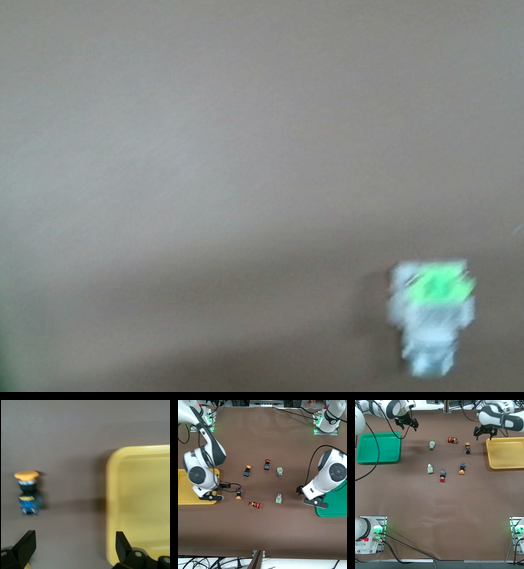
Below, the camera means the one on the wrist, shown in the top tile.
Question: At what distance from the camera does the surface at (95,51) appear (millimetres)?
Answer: 311mm

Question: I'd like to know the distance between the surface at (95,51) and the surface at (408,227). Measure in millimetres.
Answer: 210mm

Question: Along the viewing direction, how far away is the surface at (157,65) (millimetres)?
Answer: 316mm

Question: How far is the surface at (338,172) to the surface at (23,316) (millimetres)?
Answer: 202mm

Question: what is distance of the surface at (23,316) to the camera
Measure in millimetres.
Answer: 301mm

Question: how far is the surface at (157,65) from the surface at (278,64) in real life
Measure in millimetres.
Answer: 70mm

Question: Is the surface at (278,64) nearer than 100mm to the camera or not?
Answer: no

